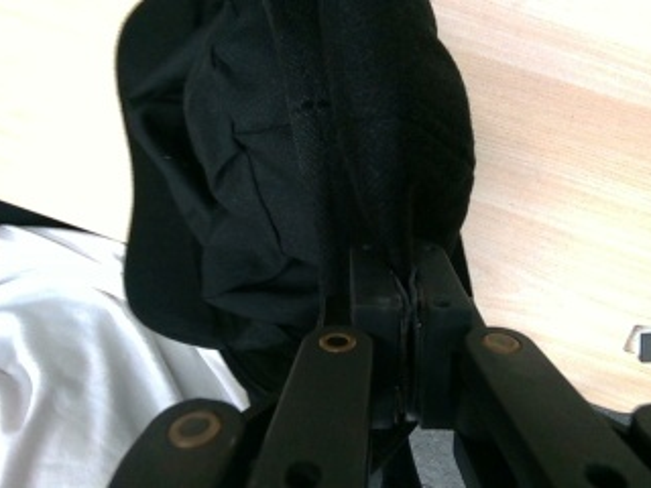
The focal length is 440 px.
Operator: I'm trying to tell which is farther from the camera, pixel column 153, row 249 or pixel column 173, row 371.
Robot: Pixel column 173, row 371 is further.
Operator: Estimate how far from the lens pixel column 110, row 421 is. I need it in meters.
Robot: The depth is 0.35 meters.
Operator: Need the closer of pixel column 145, row 379 and pixel column 21, row 72 to the camera.
Robot: Pixel column 21, row 72 sits closer.
Operator: What is the distance between the camera and pixel column 27, row 108? I need it in meters.
Robot: Looks like 0.32 meters.
Operator: Along the viewing direction, how far away is pixel column 11, row 59? I need it in meters.
Robot: 0.31 meters.
Operator: Distance between pixel column 173, row 371 and pixel column 27, row 108 please
I need it in meters.
Robot: Roughly 0.23 meters in a straight line.
